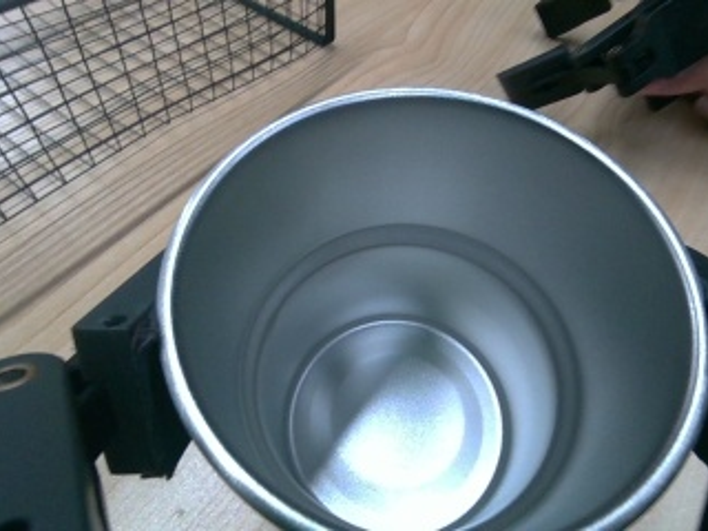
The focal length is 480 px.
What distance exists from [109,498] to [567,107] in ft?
0.898

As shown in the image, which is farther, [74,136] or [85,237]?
[74,136]

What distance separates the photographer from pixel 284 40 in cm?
28.7

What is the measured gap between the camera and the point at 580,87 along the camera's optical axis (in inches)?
8.83

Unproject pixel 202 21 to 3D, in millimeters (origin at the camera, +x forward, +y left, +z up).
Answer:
(294, 90, 146)

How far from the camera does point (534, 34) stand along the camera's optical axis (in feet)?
1.005

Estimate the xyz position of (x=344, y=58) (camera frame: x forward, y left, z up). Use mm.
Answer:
(282, 5, 121)

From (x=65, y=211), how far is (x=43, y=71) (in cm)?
10.2

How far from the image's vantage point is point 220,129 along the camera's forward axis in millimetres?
244

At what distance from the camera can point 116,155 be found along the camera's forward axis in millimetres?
232

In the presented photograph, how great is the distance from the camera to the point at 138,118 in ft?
0.810

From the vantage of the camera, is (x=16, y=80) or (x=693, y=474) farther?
(x=16, y=80)

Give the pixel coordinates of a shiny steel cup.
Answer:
(428, 321)

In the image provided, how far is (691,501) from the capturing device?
0.487 feet

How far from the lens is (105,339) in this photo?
69mm

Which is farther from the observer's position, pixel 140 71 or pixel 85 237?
pixel 140 71

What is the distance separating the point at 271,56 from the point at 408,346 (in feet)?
0.712
